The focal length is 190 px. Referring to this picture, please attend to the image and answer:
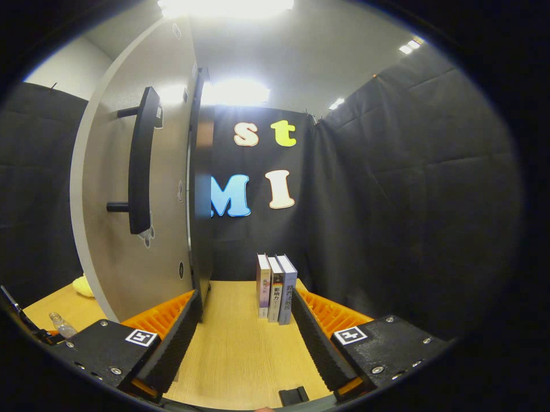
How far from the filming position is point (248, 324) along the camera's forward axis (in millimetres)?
408

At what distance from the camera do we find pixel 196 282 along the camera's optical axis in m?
0.38

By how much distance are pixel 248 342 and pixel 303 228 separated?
0.71m

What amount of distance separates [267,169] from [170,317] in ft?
3.14

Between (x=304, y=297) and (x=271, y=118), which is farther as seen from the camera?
(x=271, y=118)

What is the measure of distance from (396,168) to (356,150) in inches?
10.08

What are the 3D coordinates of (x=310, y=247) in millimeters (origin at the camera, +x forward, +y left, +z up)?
(935, -191, -245)

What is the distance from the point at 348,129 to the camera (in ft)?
2.58

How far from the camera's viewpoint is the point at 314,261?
0.90 m

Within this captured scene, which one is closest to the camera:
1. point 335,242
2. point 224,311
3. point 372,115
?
point 224,311

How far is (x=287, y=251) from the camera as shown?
0.93 m

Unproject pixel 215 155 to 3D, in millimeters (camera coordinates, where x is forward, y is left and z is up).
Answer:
(933, 320, 320)

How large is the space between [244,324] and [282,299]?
14.6 cm

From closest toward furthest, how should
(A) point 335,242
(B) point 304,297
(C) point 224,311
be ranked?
1. (B) point 304,297
2. (C) point 224,311
3. (A) point 335,242

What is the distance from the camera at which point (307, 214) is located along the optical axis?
98.4 cm

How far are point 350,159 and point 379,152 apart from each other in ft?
0.61

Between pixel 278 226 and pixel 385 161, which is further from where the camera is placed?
pixel 278 226

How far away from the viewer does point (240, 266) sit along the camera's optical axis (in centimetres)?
88.0

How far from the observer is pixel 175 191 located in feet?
0.96

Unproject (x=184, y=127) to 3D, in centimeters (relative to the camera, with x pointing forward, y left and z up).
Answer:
(31.4, 18.1, 18.9)

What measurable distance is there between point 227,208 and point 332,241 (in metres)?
0.56

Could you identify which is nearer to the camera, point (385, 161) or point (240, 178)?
point (385, 161)

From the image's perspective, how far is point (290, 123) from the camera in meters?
1.07
